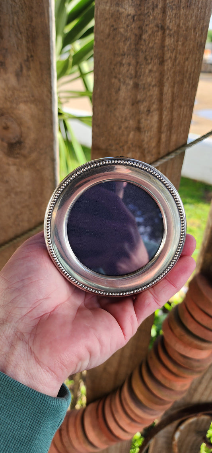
Prompt: I'd like to know how much farther the point at [15, 161] is than the silver picture frame at pixel [129, 177] from where the camera is.
Response: Just about 0.071 m.

Prompt: Range to the point at [158, 295]?
Response: 0.273 m.

Prompt: How far off is the point at [97, 177] from whoever took this picture?
Response: 0.255 m.

